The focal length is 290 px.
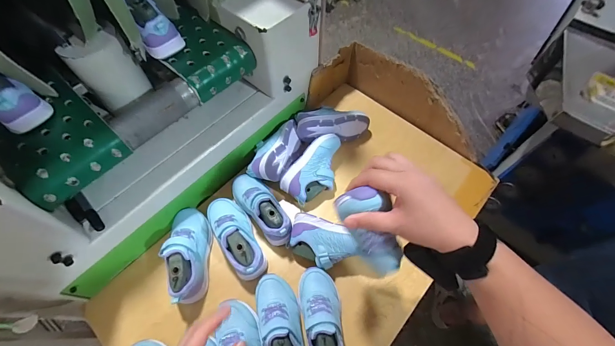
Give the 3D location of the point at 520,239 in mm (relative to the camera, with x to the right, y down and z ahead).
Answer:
(888, 279, 1200)

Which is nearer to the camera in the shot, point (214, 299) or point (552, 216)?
point (214, 299)

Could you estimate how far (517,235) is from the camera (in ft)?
3.920

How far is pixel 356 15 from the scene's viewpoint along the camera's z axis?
2.275m

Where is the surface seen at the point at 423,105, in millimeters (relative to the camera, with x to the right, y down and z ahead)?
(289, -168, 720)

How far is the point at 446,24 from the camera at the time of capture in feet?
7.372

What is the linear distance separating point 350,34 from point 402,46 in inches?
17.14

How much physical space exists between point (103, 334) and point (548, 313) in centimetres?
68.4

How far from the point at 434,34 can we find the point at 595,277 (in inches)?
86.34

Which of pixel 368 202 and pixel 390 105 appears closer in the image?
pixel 368 202

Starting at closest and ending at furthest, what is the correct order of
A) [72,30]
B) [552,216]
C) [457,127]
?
1. [72,30]
2. [457,127]
3. [552,216]

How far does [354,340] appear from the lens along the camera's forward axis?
0.528m

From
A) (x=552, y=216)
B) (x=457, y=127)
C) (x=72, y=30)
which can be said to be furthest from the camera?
(x=552, y=216)

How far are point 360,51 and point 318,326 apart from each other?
25.29 inches

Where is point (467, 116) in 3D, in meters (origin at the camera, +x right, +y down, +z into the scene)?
(0.993, -0.351, 1.782)

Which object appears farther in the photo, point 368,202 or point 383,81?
point 383,81

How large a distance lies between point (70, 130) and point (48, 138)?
0.102 ft

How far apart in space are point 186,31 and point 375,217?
1.693ft

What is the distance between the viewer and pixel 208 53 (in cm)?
53.5

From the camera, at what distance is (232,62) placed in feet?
1.763

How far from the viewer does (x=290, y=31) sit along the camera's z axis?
53.7cm

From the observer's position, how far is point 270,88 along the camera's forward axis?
612 millimetres

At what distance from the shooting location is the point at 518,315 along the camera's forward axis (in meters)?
0.289
